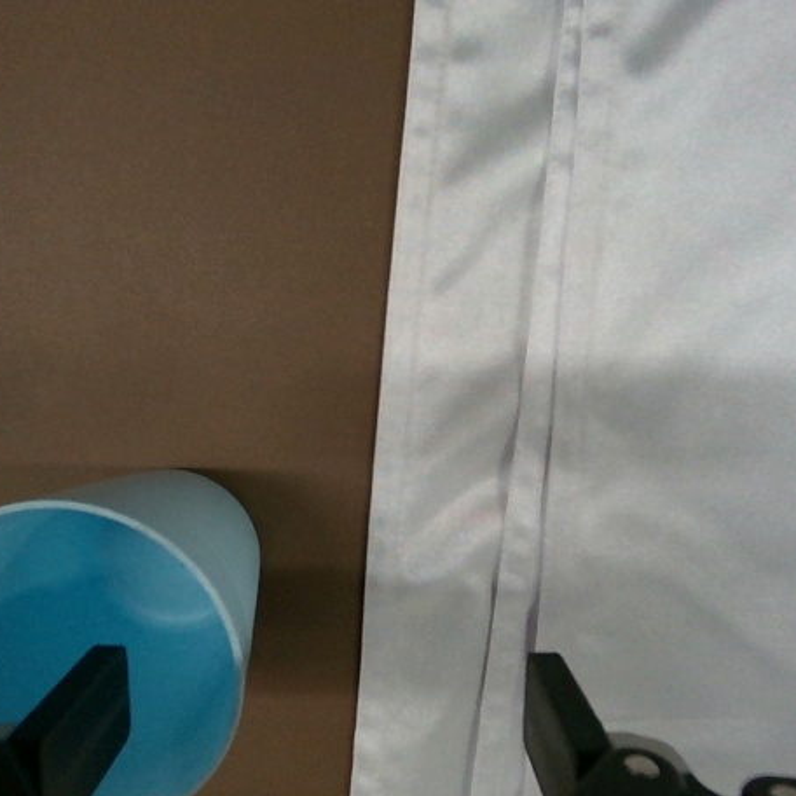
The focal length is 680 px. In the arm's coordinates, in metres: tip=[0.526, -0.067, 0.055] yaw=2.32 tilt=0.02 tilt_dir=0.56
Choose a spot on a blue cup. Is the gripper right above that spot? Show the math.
Blue cup: at (142, 562)
Spot straight below the gripper: (340, 594)
Error right in the image ≈ -0.066 m
Error up in the image ≈ 0.012 m
Image right, in the arm's axes = (cos(yaw), sin(yaw)) = (cos(2.32), sin(2.32)) = (-0.681, 0.732)
Image up, in the arm's axes = (-sin(yaw), cos(yaw)) = (-0.732, -0.681)
Move = error right × image right + error up × image up = -0.066 × (-0.681, 0.732) + 0.012 × (-0.732, -0.681) = (0.036, -0.056) m
Goal = tip + move = (0.526, -0.067) + (0.036, -0.056) = (0.562, -0.123) m
Length of the move = √(0.036² + (-0.056)²) = 0.067 m
Lined up (within 0.02 m)? 0.067 ≥ 0.02, so no
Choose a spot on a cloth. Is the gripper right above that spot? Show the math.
Cloth: at (650, 432)
Spot straight below the gripper: (340, 594)
Error right in the image ≈ 0.100 m
Error up in the image ≈ 0.052 m
Image right, in the arm's axes = (cos(yaw), sin(yaw)) = (cos(2.32), sin(2.32)) = (-0.681, 0.732)
Image up, in the arm's axes = (-sin(yaw), cos(yaw)) = (-0.732, -0.681)
Move = error right × image right + error up × image up = 0.100 × (-0.681, 0.732) + 0.052 × (-0.732, -0.681) = (-0.106, 0.038) m
Goal = tip + move = (0.526, -0.067) + (-0.106, 0.038) = (0.420, -0.029) m
Length of the move = √((-0.106)² + 0.038²) = 0.113 m
Lined up (within 0.02 m)? 0.113 ≥ 0.02, so no
